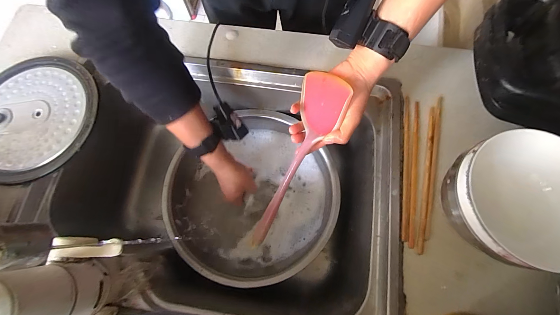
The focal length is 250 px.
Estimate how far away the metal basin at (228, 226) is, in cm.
51.7
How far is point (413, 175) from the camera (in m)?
0.384
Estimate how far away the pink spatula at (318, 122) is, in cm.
39.8
